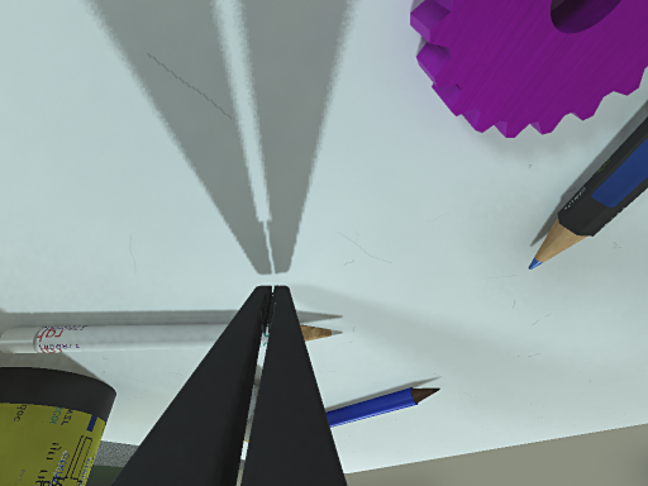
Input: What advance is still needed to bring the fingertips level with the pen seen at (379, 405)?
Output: 3.6 cm
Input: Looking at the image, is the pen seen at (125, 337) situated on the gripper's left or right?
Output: Left
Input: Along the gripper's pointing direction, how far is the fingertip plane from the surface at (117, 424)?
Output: 3.4 cm
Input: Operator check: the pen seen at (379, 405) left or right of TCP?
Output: Right
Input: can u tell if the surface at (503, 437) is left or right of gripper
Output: Right
